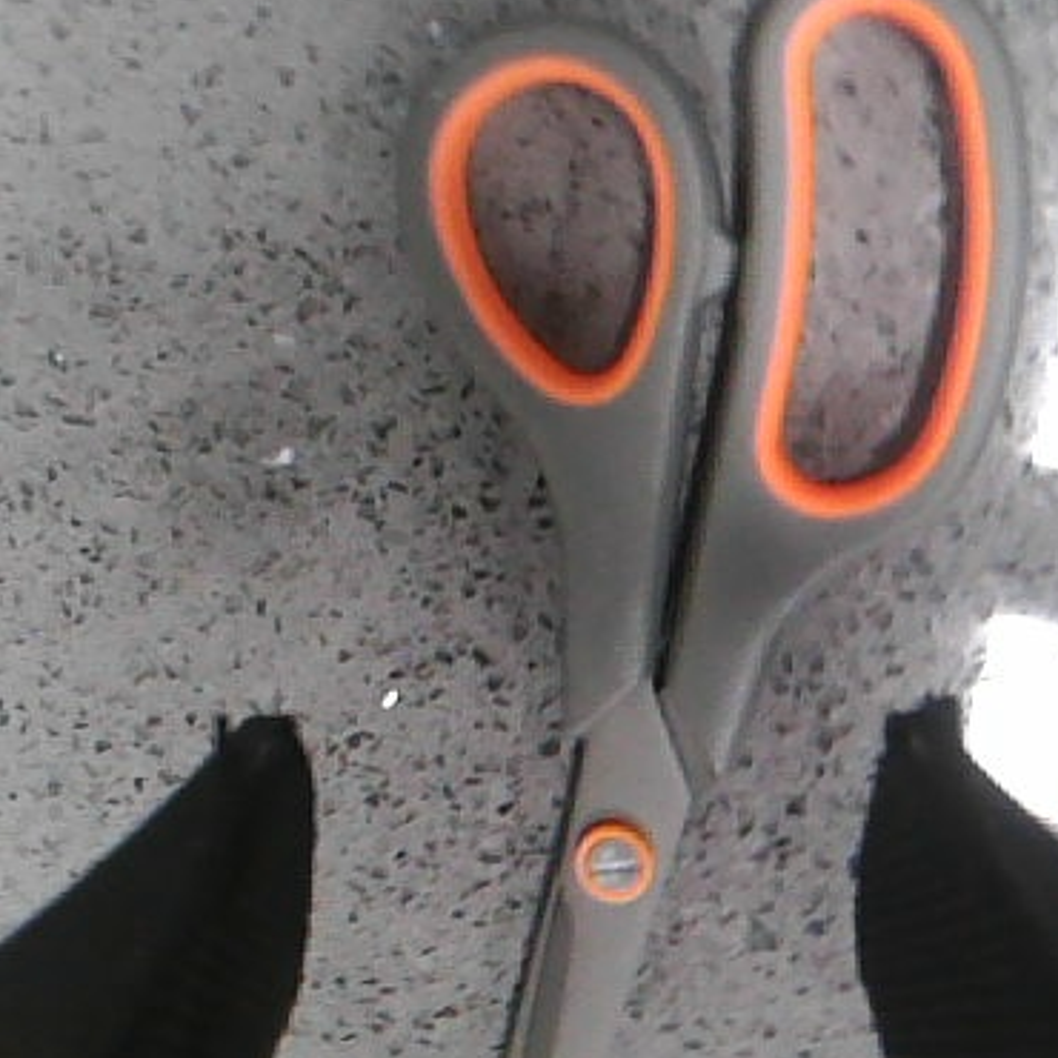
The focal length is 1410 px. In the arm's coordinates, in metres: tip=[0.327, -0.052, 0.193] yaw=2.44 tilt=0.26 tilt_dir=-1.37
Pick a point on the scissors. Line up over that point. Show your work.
Scissors: at (659, 667)
Spot straight below the gripper: (689, 583)
Offset right in the image ~ -0.004 m
Offset up in the image ~ -0.012 m
Image right, in the arm's axes = (cos(yaw), sin(yaw)) = (cos(2.44), sin(2.44)) = (-0.764, 0.645)
Image up, in the arm's axes = (-sin(yaw), cos(yaw)) = (-0.645, -0.764)
Move = offset right * image right + offset up * image up = -0.004 * (-0.764, 0.645) + (-0.012) * (-0.645, -0.764) = (0.011, 0.007) m
Goal = tip + move = (0.327, -0.052) + (0.011, 0.007) = (0.338, -0.045) m
Distance to move = sqrt(0.011**2 + 0.007**2) = 0.013 m
Lined up before moving (within 0.02 m)? 0.013 < 0.02, so yes
